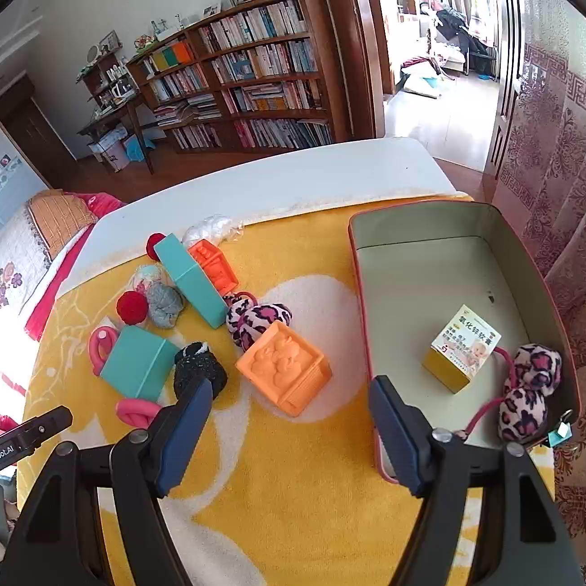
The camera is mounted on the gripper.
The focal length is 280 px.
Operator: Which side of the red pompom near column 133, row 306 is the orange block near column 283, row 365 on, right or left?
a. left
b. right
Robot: b
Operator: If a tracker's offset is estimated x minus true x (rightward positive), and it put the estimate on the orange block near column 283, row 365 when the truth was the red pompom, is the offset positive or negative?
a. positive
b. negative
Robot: a
